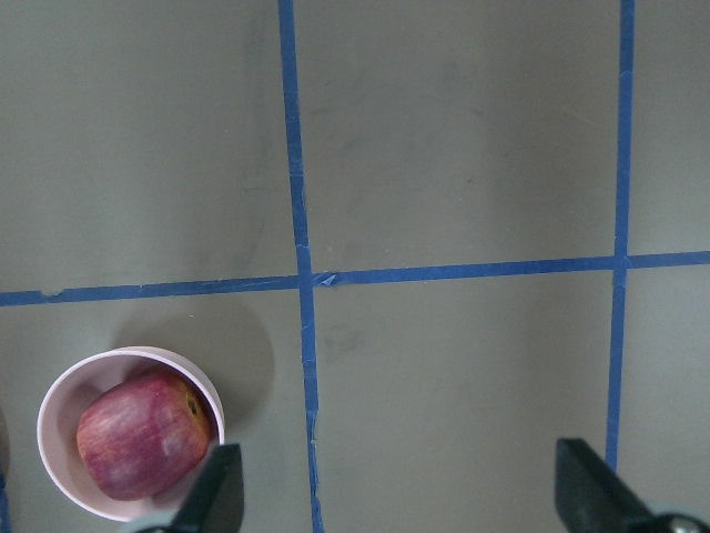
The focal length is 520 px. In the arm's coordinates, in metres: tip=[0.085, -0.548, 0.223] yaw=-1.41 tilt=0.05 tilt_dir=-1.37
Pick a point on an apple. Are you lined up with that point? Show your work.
Apple: pixel (144, 433)
Where the gripper would land: (361, 317)
Gap right in the picture ≈ -0.137 m
Gap up in the picture ≈ -0.056 m
Picture right, in the arm's axes = (cos(yaw), sin(yaw)) = (cos(-1.41), sin(-1.41)) = (0.160, -0.987)
Picture up, in the arm's axes = (-sin(yaw), cos(yaw)) = (0.987, 0.160)
Move = gap right × picture right + gap up × picture up = -0.137 × (0.160, -0.987) + (-0.056) × (0.987, 0.160) = (-0.077, 0.126) m
New position = tip + move = (0.085, -0.548) + (-0.077, 0.126) = (0.008, -0.422) m
Length of the move = √((-0.077)² + 0.126²) = 0.148 m
Lined up (within 0.02 m)? 0.148 ≥ 0.02, so no
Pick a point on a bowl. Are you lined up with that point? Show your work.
Bowl: pixel (97, 372)
Where the gripper would land: (361, 317)
Gap right in the picture ≈ -0.184 m
Gap up in the picture ≈ -0.030 m
Picture right, in the arm's axes = (cos(yaw), sin(yaw)) = (cos(-1.41), sin(-1.41)) = (0.160, -0.987)
Picture up, in the arm's axes = (-sin(yaw), cos(yaw)) = (0.987, 0.160)
Move = gap right × picture right + gap up × picture up = -0.184 × (0.160, -0.987) + (-0.030) × (0.987, 0.160) = (-0.059, 0.177) m
New position = tip + move = (0.085, -0.548) + (-0.059, 0.177) = (0.026, -0.371) m
Length of the move = √((-0.059)² + 0.177²) = 0.187 m
Lined up (within 0.02 m)? 0.187 ≥ 0.02, so no
